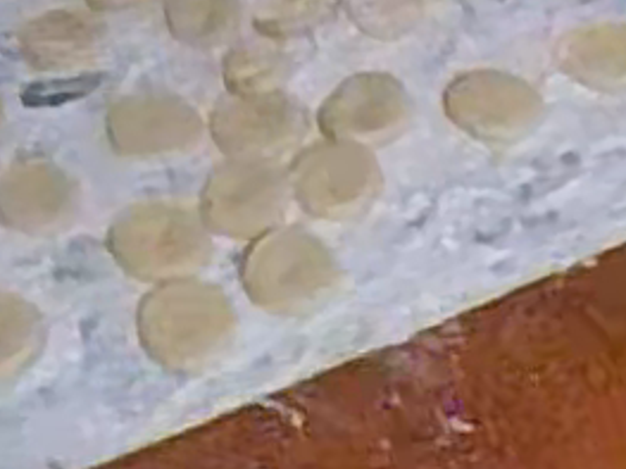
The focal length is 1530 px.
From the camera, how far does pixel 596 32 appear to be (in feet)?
2.766

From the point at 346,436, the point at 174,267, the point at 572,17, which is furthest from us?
the point at 572,17

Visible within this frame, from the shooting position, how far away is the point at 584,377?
0.699 meters

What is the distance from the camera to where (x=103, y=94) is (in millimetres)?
852

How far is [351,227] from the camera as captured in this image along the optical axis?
0.756 m

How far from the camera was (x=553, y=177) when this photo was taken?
2.575ft

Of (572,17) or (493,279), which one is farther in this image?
(572,17)

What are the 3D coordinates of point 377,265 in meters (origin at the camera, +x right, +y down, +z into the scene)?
(0.031, 0.015, 0.749)

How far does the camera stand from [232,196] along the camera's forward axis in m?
0.785

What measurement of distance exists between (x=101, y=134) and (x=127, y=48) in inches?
2.69

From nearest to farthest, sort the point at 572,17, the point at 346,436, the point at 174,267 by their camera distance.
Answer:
the point at 346,436, the point at 174,267, the point at 572,17

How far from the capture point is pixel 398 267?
2.459ft

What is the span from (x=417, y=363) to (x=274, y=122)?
0.164 meters

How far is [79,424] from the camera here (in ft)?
2.307

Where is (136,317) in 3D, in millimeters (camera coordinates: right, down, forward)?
(-85, 40, 737)

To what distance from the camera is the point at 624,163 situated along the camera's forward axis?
0.790m

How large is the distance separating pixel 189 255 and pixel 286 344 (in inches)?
2.85

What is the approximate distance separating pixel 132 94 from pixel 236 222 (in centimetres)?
12.6

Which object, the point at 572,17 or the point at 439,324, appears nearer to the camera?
the point at 439,324

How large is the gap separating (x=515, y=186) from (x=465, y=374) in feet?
0.393

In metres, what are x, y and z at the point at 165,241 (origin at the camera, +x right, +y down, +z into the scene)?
(-0.073, 0.004, 0.757)

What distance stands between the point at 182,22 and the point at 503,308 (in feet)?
0.899
